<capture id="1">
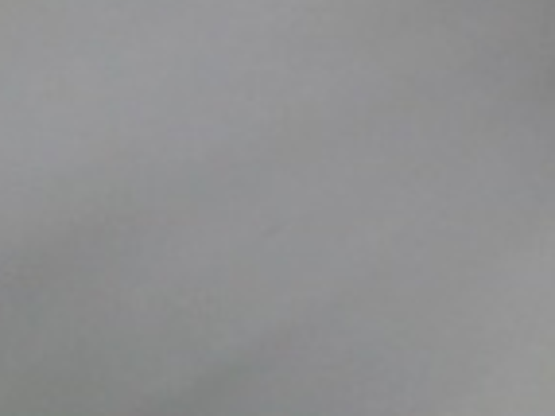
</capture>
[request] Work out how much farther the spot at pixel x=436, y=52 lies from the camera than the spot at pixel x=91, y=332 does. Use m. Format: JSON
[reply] {"value_m": 0.085}
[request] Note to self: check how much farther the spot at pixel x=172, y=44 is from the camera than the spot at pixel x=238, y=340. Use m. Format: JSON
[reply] {"value_m": 0.044}
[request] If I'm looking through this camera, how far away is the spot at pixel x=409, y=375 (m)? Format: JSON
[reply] {"value_m": 0.222}
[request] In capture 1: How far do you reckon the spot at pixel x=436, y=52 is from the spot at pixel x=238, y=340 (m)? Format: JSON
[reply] {"value_m": 0.131}
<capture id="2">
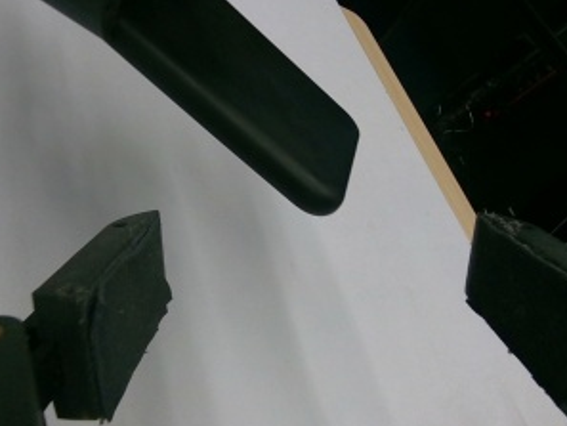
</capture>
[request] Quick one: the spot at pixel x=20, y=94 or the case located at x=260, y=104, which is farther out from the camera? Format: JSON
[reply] {"value": "spot at pixel x=20, y=94"}
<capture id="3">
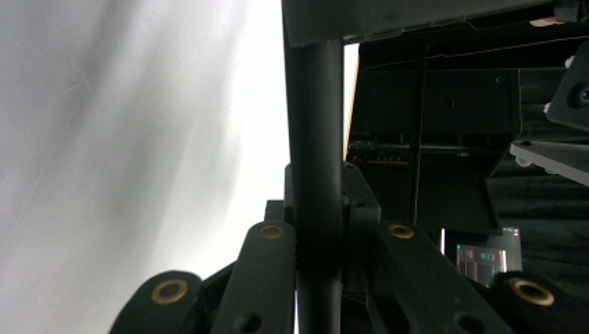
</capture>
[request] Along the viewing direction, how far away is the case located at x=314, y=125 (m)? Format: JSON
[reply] {"value_m": 0.068}
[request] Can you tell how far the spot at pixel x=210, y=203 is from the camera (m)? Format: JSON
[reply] {"value_m": 0.183}
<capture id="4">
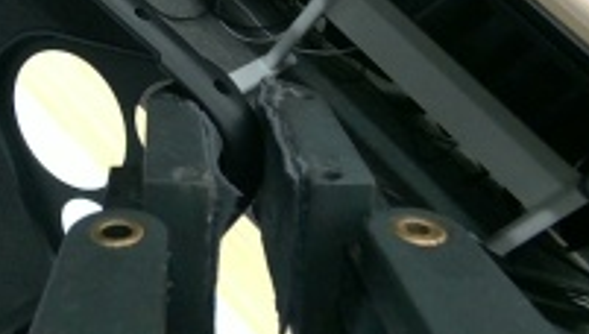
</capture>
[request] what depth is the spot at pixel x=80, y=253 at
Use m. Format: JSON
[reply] {"value_m": 0.066}
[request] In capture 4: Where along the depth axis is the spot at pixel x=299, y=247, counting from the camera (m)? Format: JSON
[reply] {"value_m": 0.082}
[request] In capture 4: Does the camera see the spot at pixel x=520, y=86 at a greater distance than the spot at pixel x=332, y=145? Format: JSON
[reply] {"value": true}
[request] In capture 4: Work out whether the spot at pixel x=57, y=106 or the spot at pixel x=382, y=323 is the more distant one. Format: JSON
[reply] {"value": "spot at pixel x=57, y=106"}
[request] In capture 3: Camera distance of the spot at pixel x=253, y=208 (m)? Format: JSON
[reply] {"value_m": 0.229}
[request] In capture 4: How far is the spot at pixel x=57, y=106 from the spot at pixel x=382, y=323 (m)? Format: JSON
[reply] {"value_m": 0.429}
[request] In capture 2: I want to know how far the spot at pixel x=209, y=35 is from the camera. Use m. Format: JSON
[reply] {"value_m": 0.140}
